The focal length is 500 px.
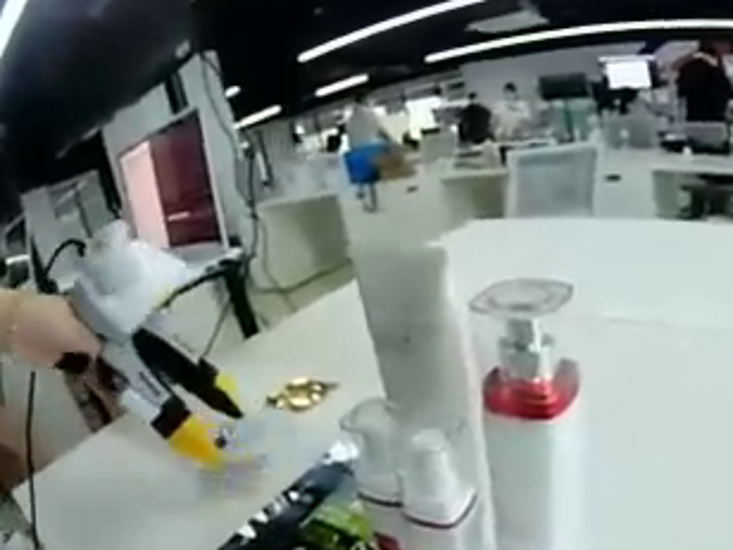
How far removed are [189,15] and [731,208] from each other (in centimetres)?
325.2

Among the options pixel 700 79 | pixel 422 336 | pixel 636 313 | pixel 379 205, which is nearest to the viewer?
pixel 422 336

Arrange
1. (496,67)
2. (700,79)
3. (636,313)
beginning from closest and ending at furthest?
(636,313), (700,79), (496,67)

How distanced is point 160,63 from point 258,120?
5.02 metres

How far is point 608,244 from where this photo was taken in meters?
0.87

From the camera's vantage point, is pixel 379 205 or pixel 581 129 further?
pixel 581 129

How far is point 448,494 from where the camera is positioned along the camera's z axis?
19.3 cm

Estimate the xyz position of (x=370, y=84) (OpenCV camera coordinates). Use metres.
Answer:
(0.052, -2.188, 5.413)

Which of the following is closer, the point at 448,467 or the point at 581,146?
the point at 448,467

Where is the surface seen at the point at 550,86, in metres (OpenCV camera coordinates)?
(1.999, -2.174, 5.034)

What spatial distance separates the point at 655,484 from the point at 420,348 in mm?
206

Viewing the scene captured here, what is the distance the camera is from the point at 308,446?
1.402 ft

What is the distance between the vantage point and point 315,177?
11.257 ft

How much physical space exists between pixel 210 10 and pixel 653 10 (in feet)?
14.21

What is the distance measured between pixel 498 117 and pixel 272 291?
2.99 metres

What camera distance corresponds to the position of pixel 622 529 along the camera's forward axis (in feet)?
0.82

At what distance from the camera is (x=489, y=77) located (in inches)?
208.22

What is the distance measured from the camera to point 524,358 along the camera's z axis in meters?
0.20

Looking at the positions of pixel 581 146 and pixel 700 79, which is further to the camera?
pixel 700 79

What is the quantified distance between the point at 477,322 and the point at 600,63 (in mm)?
5649

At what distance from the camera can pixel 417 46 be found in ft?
17.44

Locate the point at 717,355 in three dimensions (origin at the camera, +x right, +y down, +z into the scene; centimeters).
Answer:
(35.8, 6.0, 41.5)

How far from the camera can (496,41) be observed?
16.796 ft
